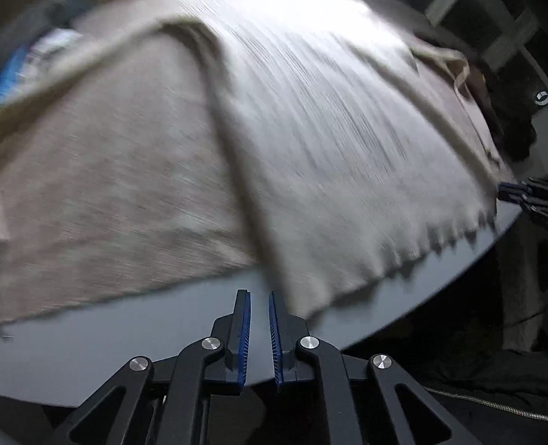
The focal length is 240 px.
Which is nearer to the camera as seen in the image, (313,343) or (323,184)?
(313,343)

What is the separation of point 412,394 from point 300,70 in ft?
1.057

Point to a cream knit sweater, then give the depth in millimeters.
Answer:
(320, 137), 231 millimeters

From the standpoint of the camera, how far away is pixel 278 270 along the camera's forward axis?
0.591 ft

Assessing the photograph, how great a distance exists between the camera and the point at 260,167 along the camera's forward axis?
0.665 feet

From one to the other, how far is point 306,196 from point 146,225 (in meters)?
0.134

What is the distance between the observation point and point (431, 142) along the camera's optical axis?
0.910ft

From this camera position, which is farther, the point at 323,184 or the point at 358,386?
the point at 323,184

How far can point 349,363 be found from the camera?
7.7cm

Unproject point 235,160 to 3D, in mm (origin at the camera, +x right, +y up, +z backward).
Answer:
(-34, 55, -202)

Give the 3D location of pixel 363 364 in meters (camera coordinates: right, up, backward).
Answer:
(0.036, -0.055, -0.075)

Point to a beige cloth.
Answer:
[90, 190]

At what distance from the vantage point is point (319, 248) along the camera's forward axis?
0.193 metres

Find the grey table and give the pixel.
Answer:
[90,343]

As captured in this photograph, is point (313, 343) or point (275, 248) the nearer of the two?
point (313, 343)

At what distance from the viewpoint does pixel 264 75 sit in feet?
0.783

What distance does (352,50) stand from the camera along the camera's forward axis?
11.73 inches

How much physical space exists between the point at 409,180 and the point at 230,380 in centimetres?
27.2

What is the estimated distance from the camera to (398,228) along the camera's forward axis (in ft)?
0.717

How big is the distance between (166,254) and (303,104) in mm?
206
